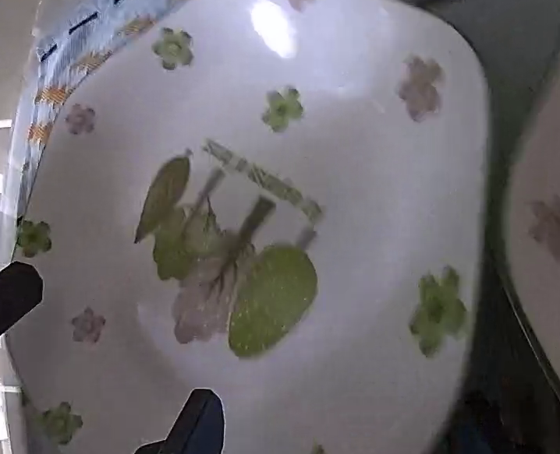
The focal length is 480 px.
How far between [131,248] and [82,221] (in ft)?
0.090

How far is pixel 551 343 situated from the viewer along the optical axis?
0.108m

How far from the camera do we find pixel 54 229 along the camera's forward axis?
0.633ft

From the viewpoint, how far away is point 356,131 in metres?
0.152

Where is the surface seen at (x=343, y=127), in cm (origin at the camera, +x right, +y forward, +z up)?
(2.0, 15.5, 3.3)

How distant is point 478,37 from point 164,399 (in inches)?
6.51

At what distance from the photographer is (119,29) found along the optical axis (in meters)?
0.246

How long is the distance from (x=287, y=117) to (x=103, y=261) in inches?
3.73

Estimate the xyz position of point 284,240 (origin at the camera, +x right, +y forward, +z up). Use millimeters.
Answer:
(1, 156, -4)

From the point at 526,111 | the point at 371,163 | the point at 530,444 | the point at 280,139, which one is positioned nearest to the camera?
the point at 530,444

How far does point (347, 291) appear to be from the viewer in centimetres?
14.0

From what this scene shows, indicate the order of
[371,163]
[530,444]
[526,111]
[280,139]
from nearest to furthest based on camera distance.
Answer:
[530,444] → [526,111] → [371,163] → [280,139]

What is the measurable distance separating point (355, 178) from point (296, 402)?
0.071 metres

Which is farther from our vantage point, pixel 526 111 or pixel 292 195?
pixel 292 195

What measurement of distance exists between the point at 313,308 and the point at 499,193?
6.5cm

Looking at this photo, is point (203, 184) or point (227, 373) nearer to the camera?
point (227, 373)

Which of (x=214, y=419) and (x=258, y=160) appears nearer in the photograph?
(x=214, y=419)

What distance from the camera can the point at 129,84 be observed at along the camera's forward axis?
7.60 inches

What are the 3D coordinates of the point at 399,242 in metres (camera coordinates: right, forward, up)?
(0.034, 0.132, -0.004)

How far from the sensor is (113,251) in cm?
19.1

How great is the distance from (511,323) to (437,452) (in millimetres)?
41

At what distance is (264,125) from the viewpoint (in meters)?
0.172

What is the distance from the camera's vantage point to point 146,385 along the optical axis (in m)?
0.166
